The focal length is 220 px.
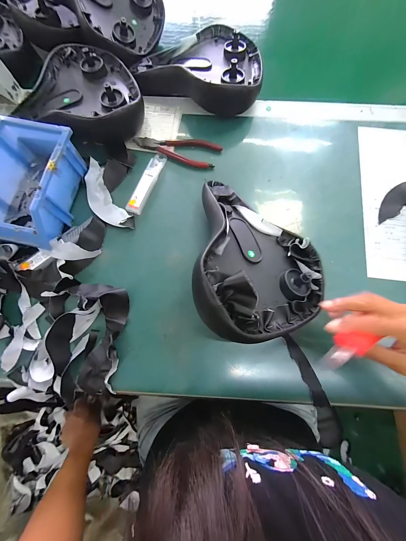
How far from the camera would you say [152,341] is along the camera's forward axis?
1.086 feet

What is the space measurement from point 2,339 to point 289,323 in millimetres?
416

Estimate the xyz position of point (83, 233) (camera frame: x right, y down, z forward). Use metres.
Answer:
(-0.196, -0.061, 0.365)

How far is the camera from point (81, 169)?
14.81 inches

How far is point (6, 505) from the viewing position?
588 millimetres

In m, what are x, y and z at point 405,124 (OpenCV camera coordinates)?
(0.401, -0.289, 0.439)

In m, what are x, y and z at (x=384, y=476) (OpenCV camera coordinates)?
(0.760, 0.865, 0.930)

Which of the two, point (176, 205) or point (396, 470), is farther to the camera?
point (396, 470)

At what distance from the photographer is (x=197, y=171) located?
40.2 centimetres

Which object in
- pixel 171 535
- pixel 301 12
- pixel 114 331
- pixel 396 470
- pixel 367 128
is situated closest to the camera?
pixel 171 535

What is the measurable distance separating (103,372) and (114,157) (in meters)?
0.355

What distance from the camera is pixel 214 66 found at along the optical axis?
422 mm

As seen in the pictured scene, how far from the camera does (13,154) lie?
1.224ft

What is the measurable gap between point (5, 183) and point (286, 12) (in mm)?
1887

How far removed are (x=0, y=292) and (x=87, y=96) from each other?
1.182ft

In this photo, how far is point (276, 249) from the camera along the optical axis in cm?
31.5

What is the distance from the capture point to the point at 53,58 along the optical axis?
1.295ft

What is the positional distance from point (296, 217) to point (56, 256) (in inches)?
15.75

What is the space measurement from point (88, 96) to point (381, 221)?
0.552 meters

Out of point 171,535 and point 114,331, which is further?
point 114,331

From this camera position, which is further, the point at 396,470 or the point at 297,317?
the point at 396,470

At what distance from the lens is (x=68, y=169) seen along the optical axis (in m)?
0.356

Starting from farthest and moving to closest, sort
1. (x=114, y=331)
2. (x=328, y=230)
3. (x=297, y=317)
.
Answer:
(x=328, y=230) → (x=114, y=331) → (x=297, y=317)
